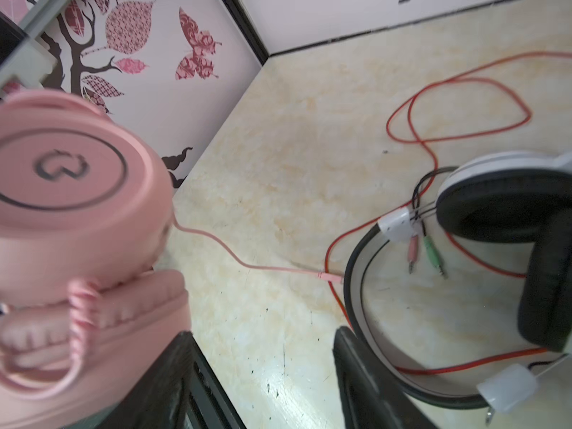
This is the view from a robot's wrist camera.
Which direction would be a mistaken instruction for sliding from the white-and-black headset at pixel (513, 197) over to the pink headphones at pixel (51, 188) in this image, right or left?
Right
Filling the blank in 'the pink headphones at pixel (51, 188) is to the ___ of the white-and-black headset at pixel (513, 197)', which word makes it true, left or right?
Left
